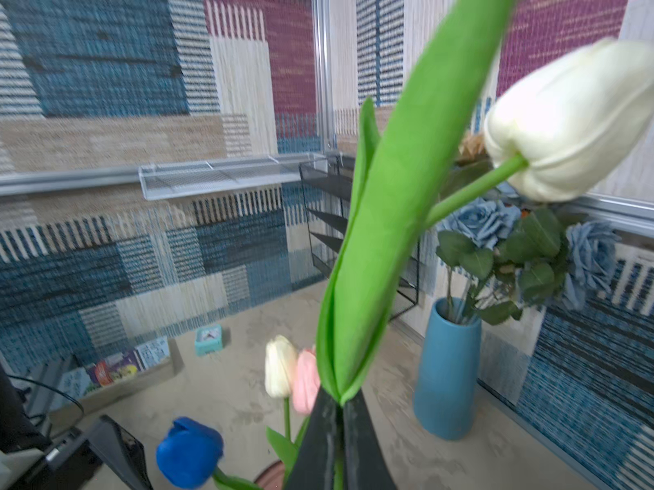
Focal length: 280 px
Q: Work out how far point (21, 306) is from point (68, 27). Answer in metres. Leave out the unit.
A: 0.547
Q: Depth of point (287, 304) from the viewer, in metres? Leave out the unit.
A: 0.843
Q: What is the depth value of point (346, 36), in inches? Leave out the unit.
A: 26.7
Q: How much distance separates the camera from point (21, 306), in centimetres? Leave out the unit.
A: 63.2
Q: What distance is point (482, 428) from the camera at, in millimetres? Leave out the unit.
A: 476
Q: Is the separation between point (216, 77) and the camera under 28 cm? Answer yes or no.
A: no
